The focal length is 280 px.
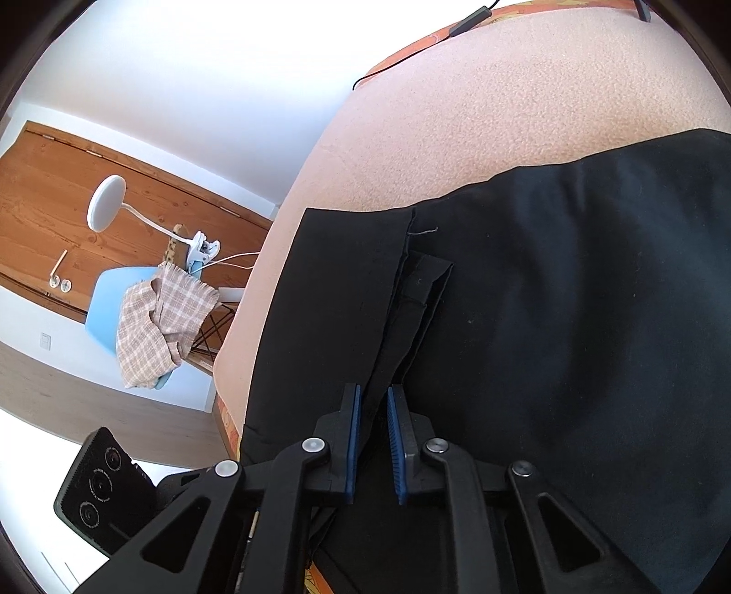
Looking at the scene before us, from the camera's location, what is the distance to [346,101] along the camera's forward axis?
360 mm

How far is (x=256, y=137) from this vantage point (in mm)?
783

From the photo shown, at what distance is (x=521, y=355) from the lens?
85 mm

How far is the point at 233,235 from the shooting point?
4.455ft

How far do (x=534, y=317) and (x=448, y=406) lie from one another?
4.6 centimetres

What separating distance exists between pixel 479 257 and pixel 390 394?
6.6 centimetres

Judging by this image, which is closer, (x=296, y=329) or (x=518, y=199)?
(x=518, y=199)

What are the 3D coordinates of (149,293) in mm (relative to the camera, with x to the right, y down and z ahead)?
(-513, -56, 509)

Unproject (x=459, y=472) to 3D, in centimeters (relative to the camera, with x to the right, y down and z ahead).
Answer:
(2.4, 4.1, 6.3)

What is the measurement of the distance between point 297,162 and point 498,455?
1.09m

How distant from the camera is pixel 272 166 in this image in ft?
3.28

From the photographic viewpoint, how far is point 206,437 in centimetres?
127.6

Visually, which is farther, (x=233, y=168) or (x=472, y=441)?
(x=233, y=168)

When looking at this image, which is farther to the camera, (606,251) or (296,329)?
(296,329)

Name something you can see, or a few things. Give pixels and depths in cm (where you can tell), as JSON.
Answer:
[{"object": "checked cloth", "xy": [155, 320], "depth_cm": 51.2}, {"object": "clip lamp", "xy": [109, 201]}, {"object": "pants", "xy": [548, 320], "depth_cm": 8.0}]

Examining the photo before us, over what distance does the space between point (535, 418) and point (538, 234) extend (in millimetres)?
64

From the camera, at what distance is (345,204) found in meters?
0.23

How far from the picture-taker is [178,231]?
0.55 meters
